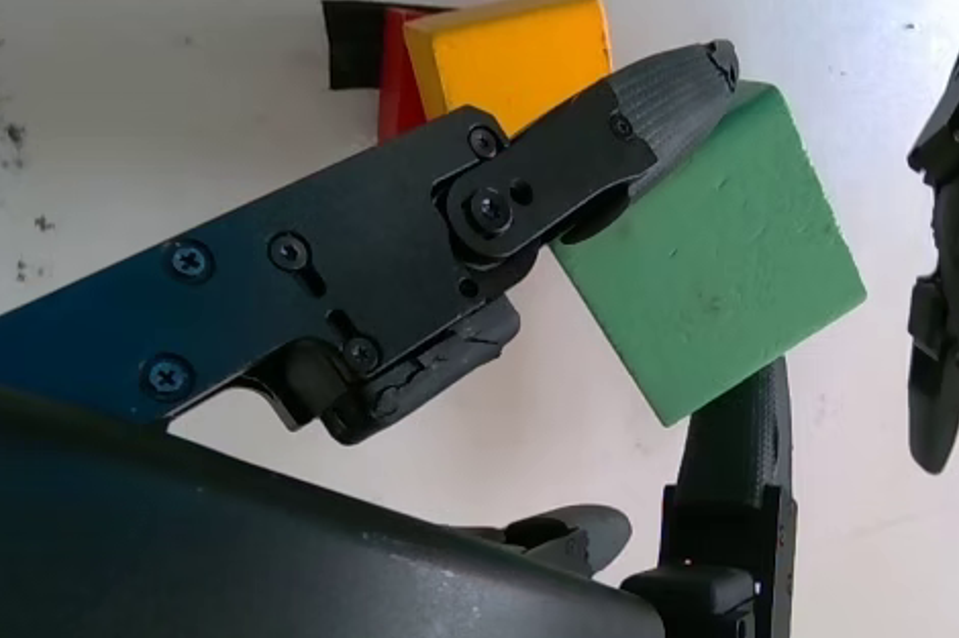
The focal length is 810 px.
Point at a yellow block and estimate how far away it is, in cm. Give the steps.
Position in the image: (513, 45)
Opposite edges: (417, 86), (609, 46)
Size in the image = sqrt((609 - 417)**2 + (86 - 46)**2) = 196 px
Physical size ~ 5.5 cm
Depth = focal length * physical size / size in the image = 810 * 5.5 / 196 = 22.7 cm
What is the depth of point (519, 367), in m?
0.370
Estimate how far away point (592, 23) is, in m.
0.219
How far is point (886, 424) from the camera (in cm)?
46.3
